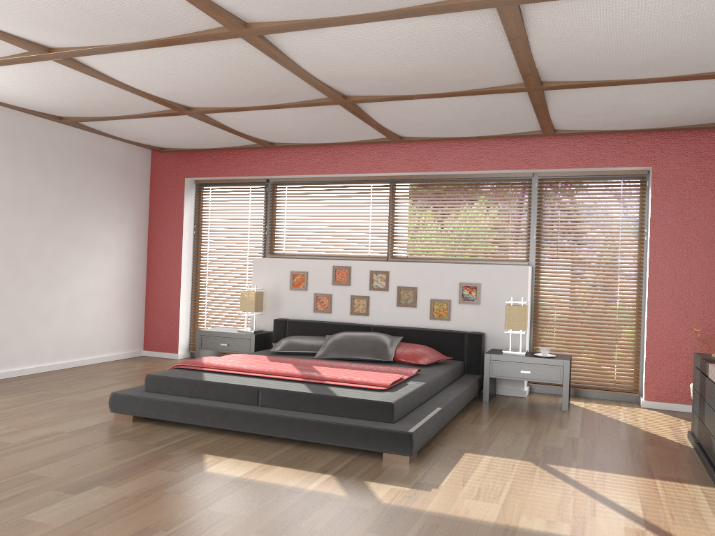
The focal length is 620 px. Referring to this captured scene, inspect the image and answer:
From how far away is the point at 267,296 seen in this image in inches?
261

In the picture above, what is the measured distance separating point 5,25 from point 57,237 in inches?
123

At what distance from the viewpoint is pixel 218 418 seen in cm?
396

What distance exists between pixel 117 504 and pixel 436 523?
56.0 inches

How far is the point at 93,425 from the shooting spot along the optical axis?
4119 millimetres

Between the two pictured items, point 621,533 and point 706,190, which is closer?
point 621,533

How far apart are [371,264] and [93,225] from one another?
298cm

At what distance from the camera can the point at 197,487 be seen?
3034 mm

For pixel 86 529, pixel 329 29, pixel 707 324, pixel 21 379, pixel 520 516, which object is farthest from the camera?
pixel 21 379

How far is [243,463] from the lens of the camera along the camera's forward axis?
3.44 m

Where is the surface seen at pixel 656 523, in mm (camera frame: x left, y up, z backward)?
(-1350, -1155, -2794)

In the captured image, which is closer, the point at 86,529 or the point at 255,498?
the point at 86,529

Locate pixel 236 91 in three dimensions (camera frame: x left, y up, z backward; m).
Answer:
(0.85, 1.24, -4.36)

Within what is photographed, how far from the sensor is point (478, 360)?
5.63 m

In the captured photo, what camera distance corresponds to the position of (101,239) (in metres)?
6.67

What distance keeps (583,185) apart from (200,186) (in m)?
4.25

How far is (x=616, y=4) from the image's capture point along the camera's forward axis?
9.33ft

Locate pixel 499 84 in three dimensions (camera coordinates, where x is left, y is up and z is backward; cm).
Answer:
(-95, 123, -415)

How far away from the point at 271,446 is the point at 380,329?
2363mm

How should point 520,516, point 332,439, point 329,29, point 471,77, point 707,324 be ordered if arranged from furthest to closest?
point 707,324
point 471,77
point 332,439
point 329,29
point 520,516

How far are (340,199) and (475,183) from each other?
1447mm

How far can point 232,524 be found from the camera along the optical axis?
2.61 m

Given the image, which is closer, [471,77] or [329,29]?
[329,29]
